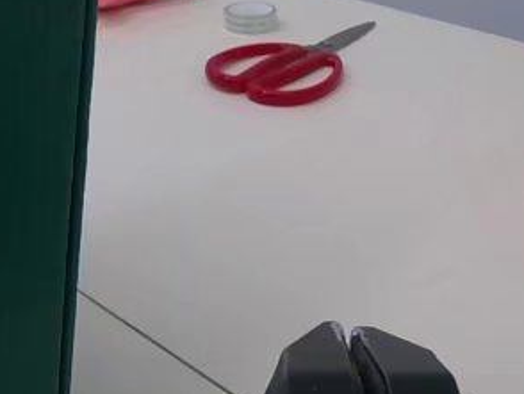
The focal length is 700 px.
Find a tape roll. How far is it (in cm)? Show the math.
Position in the image: (246, 16)
Edges: (223, 16), (278, 16)
Size in pixels = 278 - 223 = 55 px
Real size ≈ 4.1 cm
Distance from the camera = focal length * real size / size in pixels = 700 * 4.1 / 55 = 52.2 cm
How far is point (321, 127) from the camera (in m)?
0.401
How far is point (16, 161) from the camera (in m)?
0.082
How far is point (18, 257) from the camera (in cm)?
8.8
